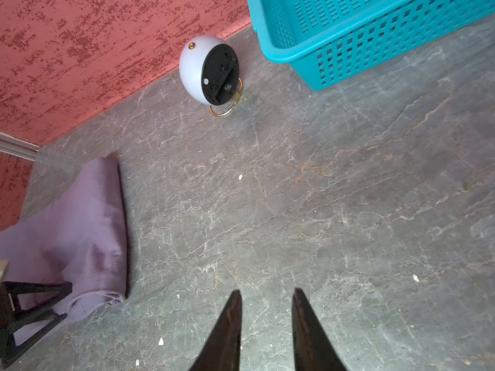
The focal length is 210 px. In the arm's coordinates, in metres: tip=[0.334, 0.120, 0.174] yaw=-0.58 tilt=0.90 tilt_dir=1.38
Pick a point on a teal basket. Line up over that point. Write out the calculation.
Teal basket: at (341, 65)
Going straight down, the gripper lands at: (326, 282)
Error right in the picture ≈ 0.044 m
Error up in the picture ≈ 0.228 m
Picture right, in the arm's axes = (cos(yaw), sin(yaw)) = (cos(-0.58), sin(-0.58)) = (0.836, -0.548)
Picture up, in the arm's axes = (-sin(yaw), cos(yaw)) = (0.548, 0.836)
Move = error right · picture right + error up · picture up = 0.044 · (0.836, -0.548) + 0.228 · (0.548, 0.836) = (0.162, 0.166) m
New position = tip + move = (0.334, 0.120) + (0.162, 0.166) = (0.496, 0.286) m
Length of the move = √(0.162² + 0.166²) = 0.232 m
Already lined up (within 0.02 m)? 0.232 ≥ 0.02, so no
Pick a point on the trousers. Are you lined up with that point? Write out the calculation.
Trousers: at (90, 221)
Going straight down, the gripper lands at: (326, 282)
Error right in the picture ≈ -0.419 m
Error up in the picture ≈ 0.084 m
Picture right, in the arm's axes = (cos(yaw), sin(yaw)) = (cos(-0.58), sin(-0.58)) = (0.836, -0.548)
Picture up, in the arm's axes = (-sin(yaw), cos(yaw)) = (0.548, 0.836)
Move = error right · picture right + error up · picture up = -0.419 · (0.836, -0.548) + 0.084 · (0.548, 0.836) = (-0.304, 0.300) m
New position = tip + move = (0.334, 0.120) + (-0.304, 0.300) = (0.030, 0.420) m
Length of the move = √((-0.304)² + 0.300²) = 0.427 m
Lined up (within 0.02 m)? 0.427 ≥ 0.02, so no
